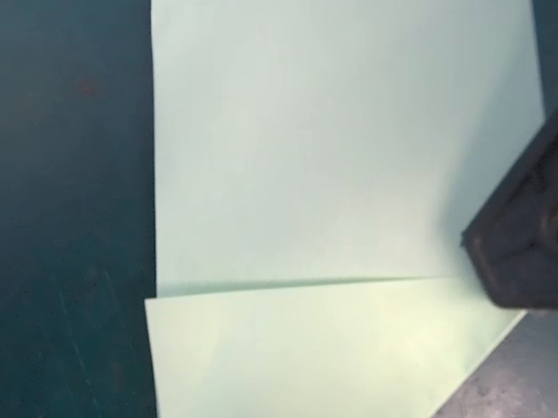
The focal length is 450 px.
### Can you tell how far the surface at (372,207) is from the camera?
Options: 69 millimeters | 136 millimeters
136 millimeters

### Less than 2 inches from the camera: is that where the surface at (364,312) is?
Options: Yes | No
No

